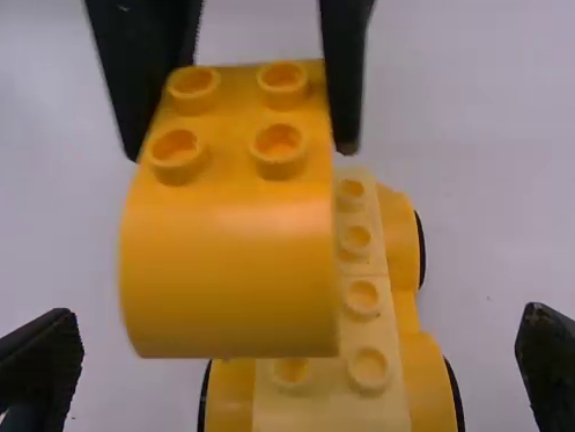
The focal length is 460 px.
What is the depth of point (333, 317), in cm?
6.6
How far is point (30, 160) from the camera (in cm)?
20.4
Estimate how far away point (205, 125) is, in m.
0.080
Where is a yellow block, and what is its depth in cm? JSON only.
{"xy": [227, 232], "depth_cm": 6.6}
